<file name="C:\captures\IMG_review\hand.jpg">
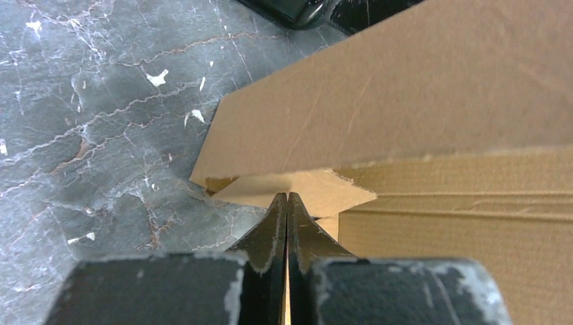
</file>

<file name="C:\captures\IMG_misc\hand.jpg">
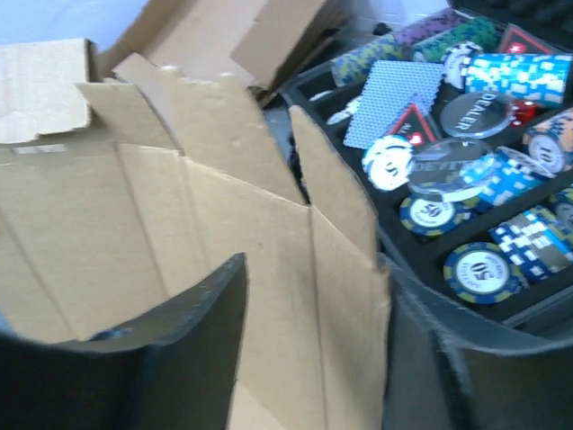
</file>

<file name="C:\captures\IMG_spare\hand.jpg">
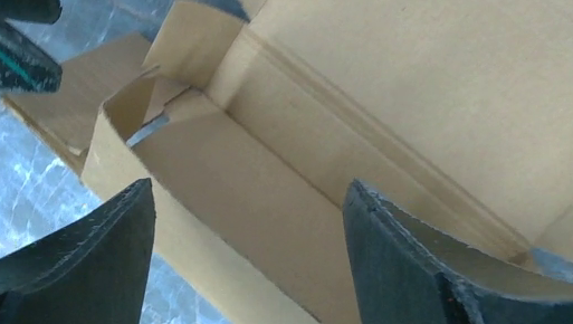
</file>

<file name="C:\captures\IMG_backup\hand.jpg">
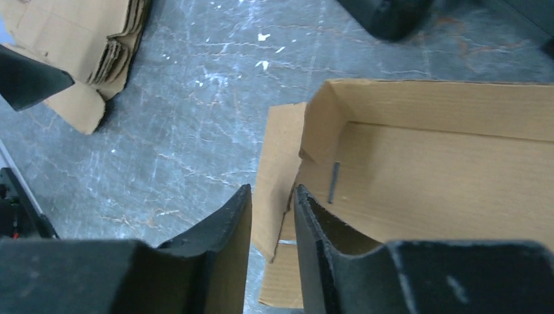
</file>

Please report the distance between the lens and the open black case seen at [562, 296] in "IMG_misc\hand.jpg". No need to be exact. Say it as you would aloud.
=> One hundred eighty-five millimetres.
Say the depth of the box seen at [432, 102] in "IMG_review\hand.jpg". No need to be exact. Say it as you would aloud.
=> Sixty-eight millimetres.
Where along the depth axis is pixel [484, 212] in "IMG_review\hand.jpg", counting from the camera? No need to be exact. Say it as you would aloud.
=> One hundred twenty-eight millimetres.
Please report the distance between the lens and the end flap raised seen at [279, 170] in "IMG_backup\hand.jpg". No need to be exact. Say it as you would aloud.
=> One hundred fifty-six millimetres.
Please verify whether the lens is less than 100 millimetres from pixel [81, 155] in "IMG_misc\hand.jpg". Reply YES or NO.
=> NO.
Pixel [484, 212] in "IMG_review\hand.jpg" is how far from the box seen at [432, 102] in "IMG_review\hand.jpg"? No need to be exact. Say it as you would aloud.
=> Eighty-eight millimetres.
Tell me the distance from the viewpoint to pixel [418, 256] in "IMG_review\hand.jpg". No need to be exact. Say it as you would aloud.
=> One hundred fifty-one millimetres.
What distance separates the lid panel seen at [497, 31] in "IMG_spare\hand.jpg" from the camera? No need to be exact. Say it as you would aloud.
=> Two hundred twenty-five millimetres.
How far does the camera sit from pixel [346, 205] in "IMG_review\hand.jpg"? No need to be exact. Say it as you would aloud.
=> One hundred seventy-nine millimetres.
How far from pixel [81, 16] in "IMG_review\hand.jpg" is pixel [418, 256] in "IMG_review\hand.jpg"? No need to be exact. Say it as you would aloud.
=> One hundred ninety-one millimetres.
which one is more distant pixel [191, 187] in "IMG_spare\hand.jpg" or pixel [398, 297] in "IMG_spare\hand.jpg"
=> Pixel [191, 187] in "IMG_spare\hand.jpg".
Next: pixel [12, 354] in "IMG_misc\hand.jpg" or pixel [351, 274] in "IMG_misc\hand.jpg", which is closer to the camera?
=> Pixel [12, 354] in "IMG_misc\hand.jpg".
